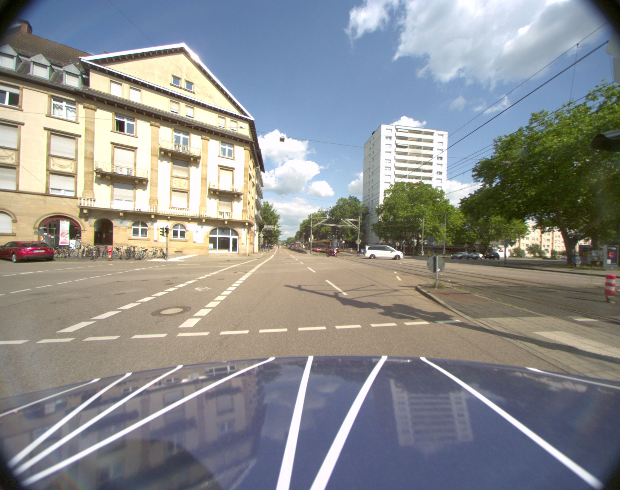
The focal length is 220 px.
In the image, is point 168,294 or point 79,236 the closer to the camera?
point 168,294

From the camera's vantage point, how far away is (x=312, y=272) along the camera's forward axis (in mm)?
13363

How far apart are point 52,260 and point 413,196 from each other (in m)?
65.4

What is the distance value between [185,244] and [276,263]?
491 inches

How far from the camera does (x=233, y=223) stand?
28.4 metres

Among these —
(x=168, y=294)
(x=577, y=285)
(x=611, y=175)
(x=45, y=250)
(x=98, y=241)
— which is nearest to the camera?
(x=168, y=294)

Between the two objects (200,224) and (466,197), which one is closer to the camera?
(200,224)

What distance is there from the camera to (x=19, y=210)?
61.8 feet

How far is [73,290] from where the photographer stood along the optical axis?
7.83 metres

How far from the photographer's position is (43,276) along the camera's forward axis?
412 inches

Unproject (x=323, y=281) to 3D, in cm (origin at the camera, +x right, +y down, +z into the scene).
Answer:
(61, 164, 1058)

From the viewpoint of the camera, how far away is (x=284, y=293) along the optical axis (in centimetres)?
765

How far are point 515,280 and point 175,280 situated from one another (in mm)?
17782

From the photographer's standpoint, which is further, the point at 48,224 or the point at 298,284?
the point at 48,224

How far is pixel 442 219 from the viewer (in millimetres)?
56638

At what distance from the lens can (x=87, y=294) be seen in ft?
23.9

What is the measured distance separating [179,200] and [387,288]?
84.7 feet

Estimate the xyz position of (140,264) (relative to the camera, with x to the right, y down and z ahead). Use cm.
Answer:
(-1344, 133, 1710)

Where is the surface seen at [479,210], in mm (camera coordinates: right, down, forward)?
(24179, -5295, 31270)

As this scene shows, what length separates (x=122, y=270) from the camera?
42.6 feet

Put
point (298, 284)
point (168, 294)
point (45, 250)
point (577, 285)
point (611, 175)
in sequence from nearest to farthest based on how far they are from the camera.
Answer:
point (168, 294) → point (298, 284) → point (577, 285) → point (45, 250) → point (611, 175)

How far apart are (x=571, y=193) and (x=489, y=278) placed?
733 inches

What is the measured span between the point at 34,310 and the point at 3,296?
297 centimetres
